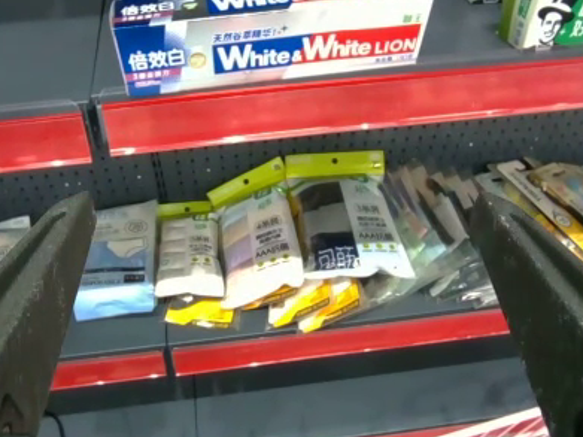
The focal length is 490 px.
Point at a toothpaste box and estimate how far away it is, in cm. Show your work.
Position in the image: (269, 33)
Edge pixels: (118, 50), (428, 17)
Span in the image = √((428 - 118)² + (50 - 17)²) = 312 px
Actual span ≈ 22.4 cm
Depth = focal length × actual span / span in the image = 490 × 22.4 / 312 = 35.2 cm
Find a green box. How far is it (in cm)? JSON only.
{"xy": [574, 5], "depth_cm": 36.8}
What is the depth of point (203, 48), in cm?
34.5
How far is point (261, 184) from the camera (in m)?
0.763
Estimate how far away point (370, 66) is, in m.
0.375
